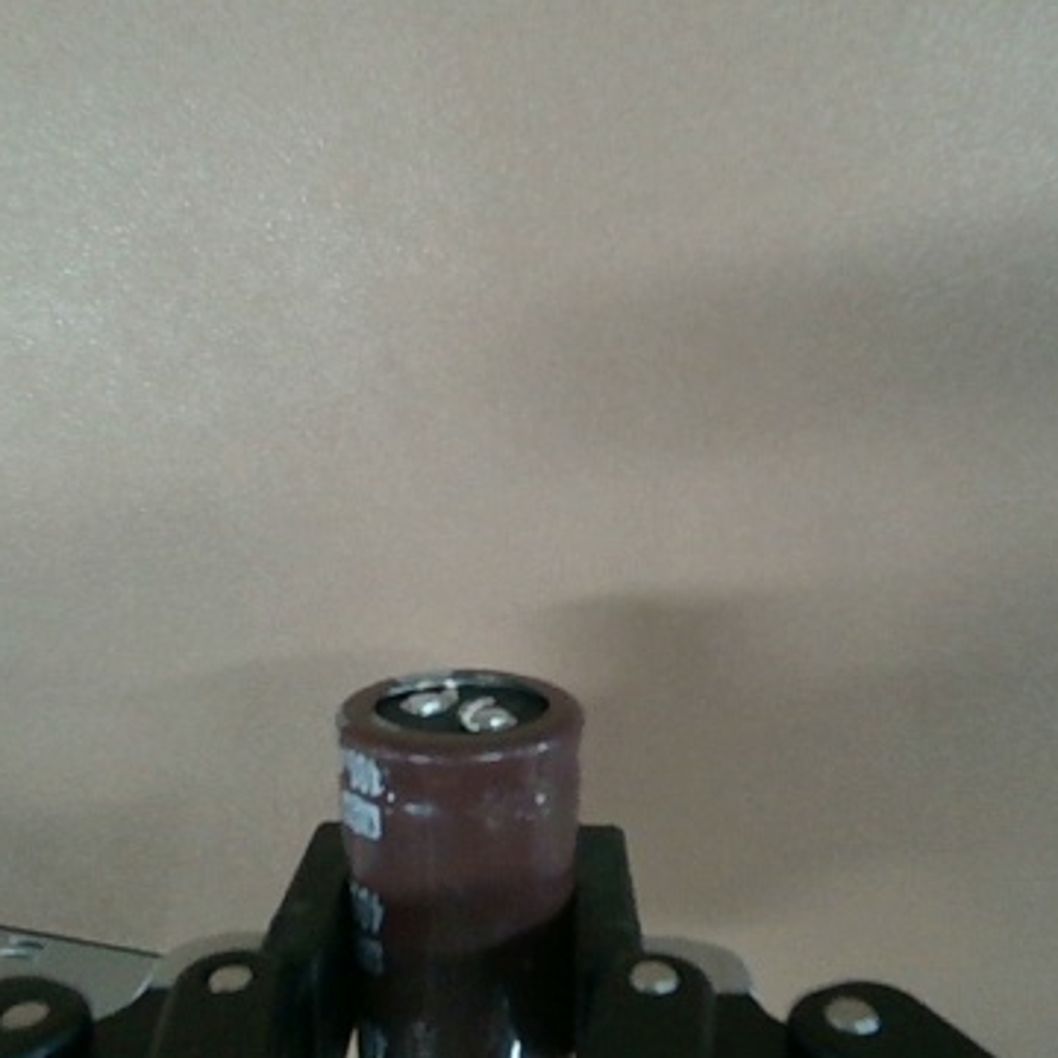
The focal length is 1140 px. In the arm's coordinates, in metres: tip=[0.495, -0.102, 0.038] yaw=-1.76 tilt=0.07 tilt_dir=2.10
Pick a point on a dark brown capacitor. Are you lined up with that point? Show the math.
Dark brown capacitor: at (459, 812)
Going straight down, the gripper lands at: (467, 931)
Error right in the image ~ 0.004 m
Error up in the image ~ 0.033 m
Image right, in the arm's axes = (cos(yaw), sin(yaw)) = (cos(-1.76), sin(-1.76)) = (-0.188, -0.982)
Image up, in the arm's axes = (-sin(yaw), cos(yaw)) = (0.982, -0.188)
Move = error right * image right + error up * image up = 0.004 * (-0.188, -0.982) + 0.033 * (0.982, -0.188) = (0.032, -0.010) m
Target = tip + move = (0.495, -0.102) + (0.032, -0.010) = (0.527, -0.112) m
Distance to move = sqrt(0.032**2 + (-0.010)**2) = 0.034 m
Lined up (within 0.02 m)? 0.034 >= 0.02, so no
